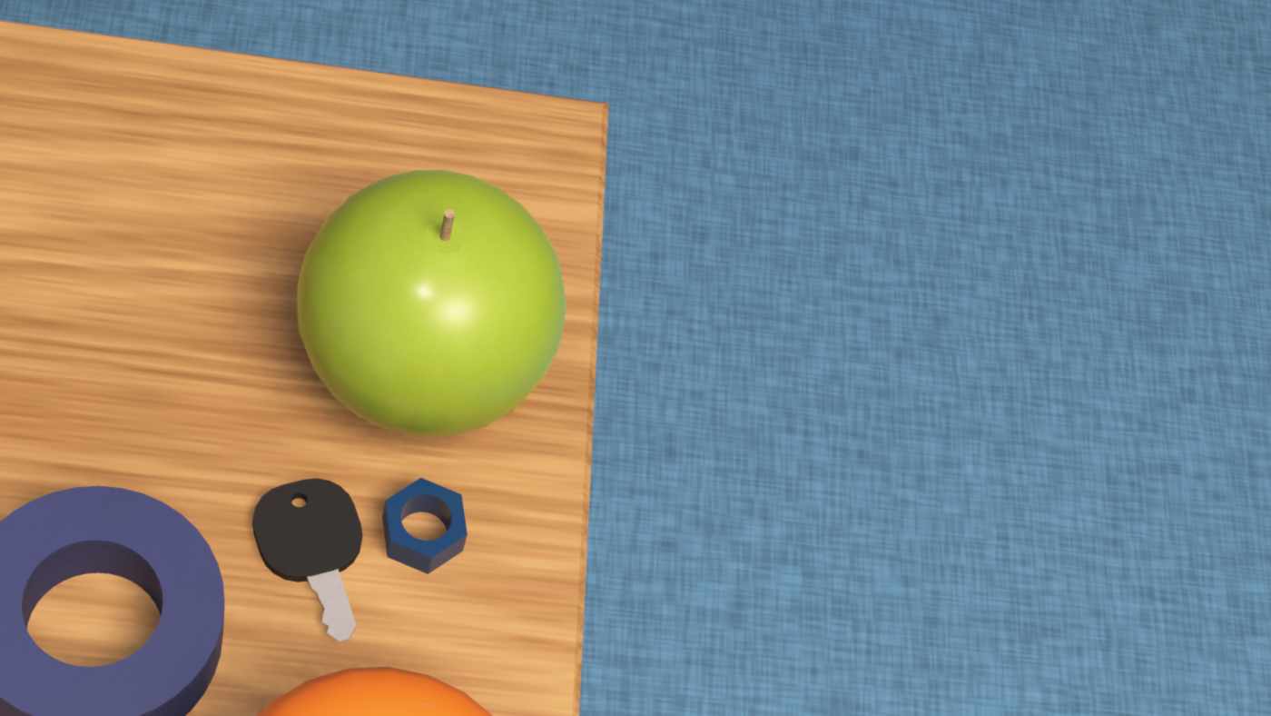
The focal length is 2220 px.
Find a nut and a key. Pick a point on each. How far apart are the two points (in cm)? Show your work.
Nut: at (431, 503), depth ≈ 56.1 cm
Key: at (312, 544), depth ≈ 55.2 cm
Difference across the image ≈ 3.0 cm
Depth difference = 56.1 - 55.2 = 0.9 cm
Total distance = √(difference across the image² + depth difference²) = √(3.0² + 0.9²) = 3.1 cm
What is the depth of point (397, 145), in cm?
62.0
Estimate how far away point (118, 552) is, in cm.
53.1
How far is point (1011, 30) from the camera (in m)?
1.864
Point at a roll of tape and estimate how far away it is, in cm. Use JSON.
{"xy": [130, 552], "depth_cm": 52.8}
